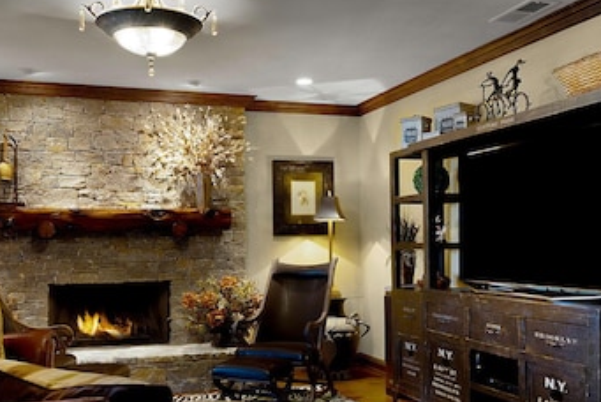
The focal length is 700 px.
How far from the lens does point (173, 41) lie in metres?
3.69

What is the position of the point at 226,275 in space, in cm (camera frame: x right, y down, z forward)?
(-70, 71, 653)

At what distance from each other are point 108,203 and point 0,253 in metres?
0.99

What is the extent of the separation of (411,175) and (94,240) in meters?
2.89

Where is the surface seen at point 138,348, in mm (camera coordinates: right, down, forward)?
(-1447, 1315, 6149)

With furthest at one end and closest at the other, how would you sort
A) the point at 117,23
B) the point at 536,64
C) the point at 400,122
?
the point at 400,122, the point at 536,64, the point at 117,23

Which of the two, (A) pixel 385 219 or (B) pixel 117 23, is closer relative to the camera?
(B) pixel 117 23

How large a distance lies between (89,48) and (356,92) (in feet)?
8.31

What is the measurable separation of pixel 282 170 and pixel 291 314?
5.67 feet

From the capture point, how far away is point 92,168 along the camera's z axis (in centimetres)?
623

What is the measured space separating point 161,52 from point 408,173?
3.09 m

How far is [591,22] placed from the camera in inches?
165

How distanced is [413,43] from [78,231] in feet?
10.7

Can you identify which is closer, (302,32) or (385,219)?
(302,32)

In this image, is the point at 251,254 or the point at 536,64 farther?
the point at 251,254

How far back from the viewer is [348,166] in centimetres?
714

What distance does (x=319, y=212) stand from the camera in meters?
6.49

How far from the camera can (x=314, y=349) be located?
5.01 meters

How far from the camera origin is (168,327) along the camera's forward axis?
639 cm

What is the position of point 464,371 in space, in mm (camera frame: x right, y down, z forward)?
(1013, 1053, 4256)

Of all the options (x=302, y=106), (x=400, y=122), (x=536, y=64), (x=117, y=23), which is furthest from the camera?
(x=302, y=106)

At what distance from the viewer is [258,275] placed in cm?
676

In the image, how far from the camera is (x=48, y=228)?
587 centimetres
